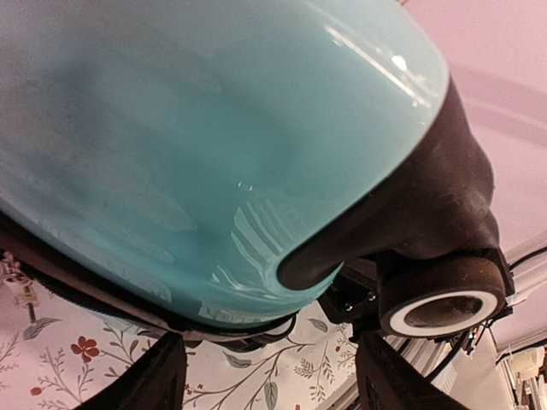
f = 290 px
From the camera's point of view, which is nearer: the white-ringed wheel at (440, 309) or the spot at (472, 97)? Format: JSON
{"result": "white-ringed wheel at (440, 309)"}
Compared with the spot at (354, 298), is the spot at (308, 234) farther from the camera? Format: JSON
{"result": false}
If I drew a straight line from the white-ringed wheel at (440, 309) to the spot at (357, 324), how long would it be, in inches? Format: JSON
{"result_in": 5.0}
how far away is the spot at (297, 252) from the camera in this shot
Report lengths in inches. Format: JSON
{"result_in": 2.5}
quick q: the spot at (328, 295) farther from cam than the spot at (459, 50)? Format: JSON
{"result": false}
